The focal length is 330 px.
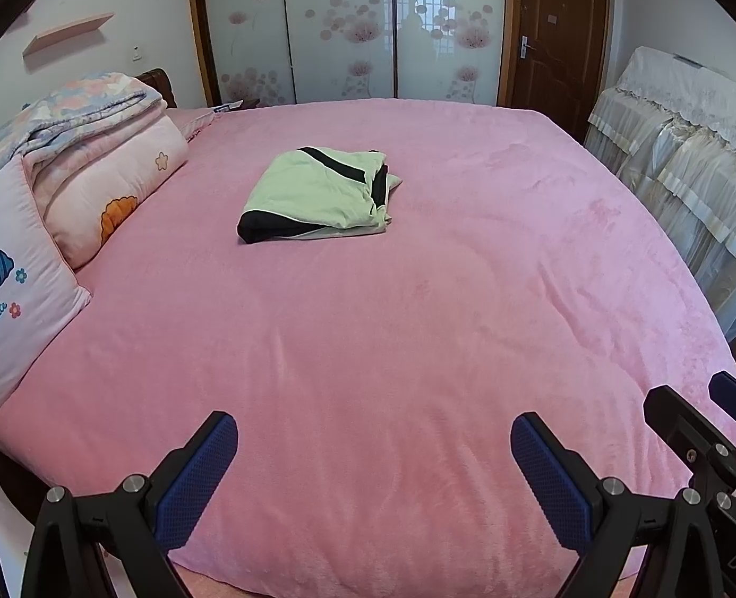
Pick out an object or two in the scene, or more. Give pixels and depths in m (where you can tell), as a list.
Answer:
- brown door (558, 32)
- pink bed cover (399, 361): 0.423 m
- lace-covered cabinet (702, 175)
- pink pillow (1, 292)

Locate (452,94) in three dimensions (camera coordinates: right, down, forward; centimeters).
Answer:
(56.0, -138.2, 183.6)

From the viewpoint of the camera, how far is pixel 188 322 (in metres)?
0.496

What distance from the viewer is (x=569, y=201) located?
68.9 cm

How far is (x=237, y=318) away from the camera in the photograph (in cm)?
49.3

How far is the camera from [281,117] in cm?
133.6

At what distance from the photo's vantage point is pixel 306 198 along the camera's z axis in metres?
0.643

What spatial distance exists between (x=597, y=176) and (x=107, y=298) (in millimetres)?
1388

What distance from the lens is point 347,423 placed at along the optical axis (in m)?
0.368

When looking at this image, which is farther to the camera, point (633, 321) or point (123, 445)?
point (633, 321)

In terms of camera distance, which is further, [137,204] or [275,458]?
[137,204]

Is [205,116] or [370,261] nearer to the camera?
[370,261]

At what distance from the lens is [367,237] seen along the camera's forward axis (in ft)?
1.976

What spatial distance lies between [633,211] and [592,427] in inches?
27.46

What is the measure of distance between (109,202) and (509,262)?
957 millimetres

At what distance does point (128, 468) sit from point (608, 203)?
1175mm

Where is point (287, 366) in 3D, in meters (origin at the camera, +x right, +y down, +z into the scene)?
(-0.110, 0.091, 0.426)

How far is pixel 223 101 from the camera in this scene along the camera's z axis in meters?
1.994
